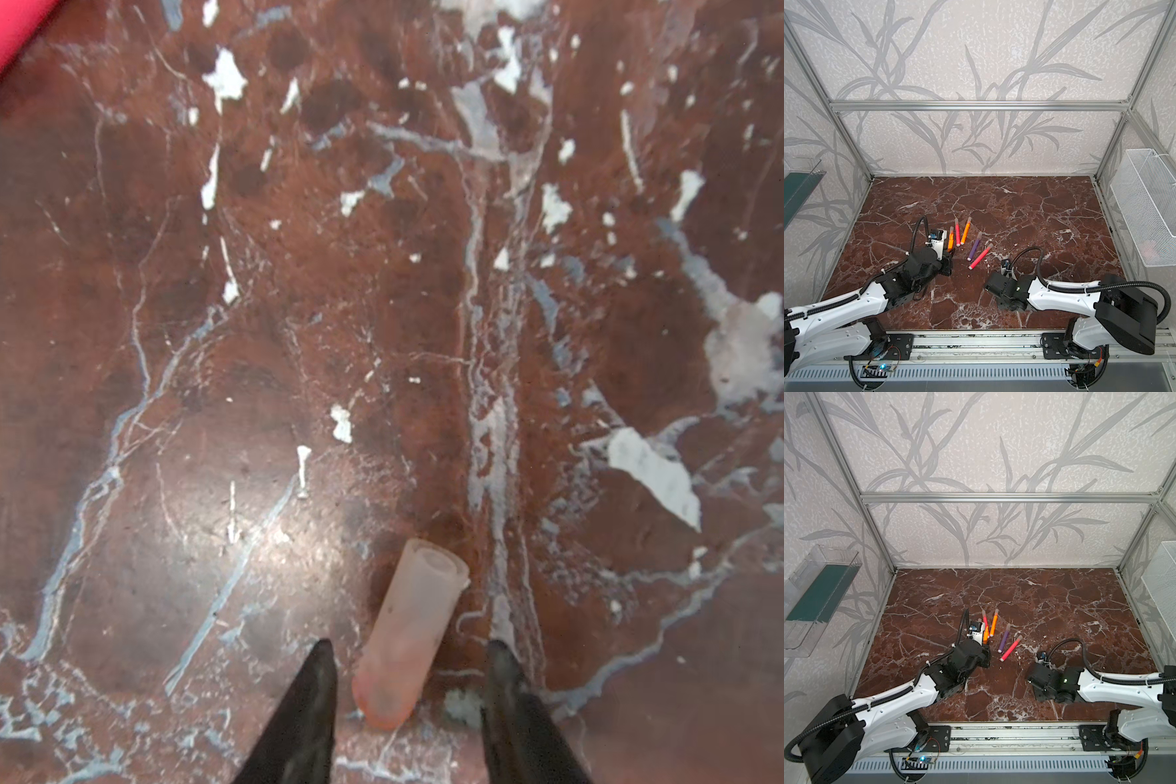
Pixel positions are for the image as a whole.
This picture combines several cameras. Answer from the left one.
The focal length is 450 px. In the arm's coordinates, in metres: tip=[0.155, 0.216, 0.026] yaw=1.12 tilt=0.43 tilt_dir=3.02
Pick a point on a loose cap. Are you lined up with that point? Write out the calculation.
Loose cap: pixel (410, 629)
Going straight down, the gripper lands at: (403, 641)
Gap right in the image ≈ 0.001 m
Gap up in the image ≈ 0.002 m
Image right, in the arm's axes = (cos(yaw), sin(yaw)) = (cos(1.12), sin(1.12)) = (0.436, 0.900)
Image up, in the arm's axes = (-sin(yaw), cos(yaw)) = (-0.900, 0.436)
Move = gap right × image right + gap up × image up = 0.001 × (0.436, 0.900) + 0.002 × (-0.900, 0.436) = (-0.001, 0.002) m
Goal = tip + move = (0.155, 0.216) + (-0.001, 0.002) = (0.154, 0.218) m
Distance to move = √((-0.001)² + 0.002²) = 0.002 m
Lined up (within 0.02 m)? 0.002 < 0.02, so yes
